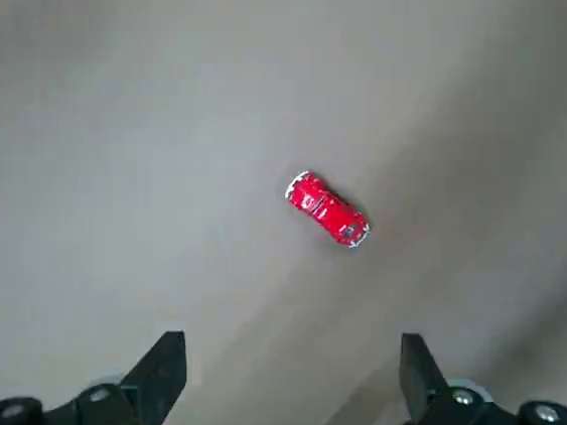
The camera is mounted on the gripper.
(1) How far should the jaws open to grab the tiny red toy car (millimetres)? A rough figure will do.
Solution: 39 millimetres.
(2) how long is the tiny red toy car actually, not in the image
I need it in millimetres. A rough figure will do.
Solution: 118 millimetres.
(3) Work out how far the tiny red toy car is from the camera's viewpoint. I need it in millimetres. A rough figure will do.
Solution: 485 millimetres.
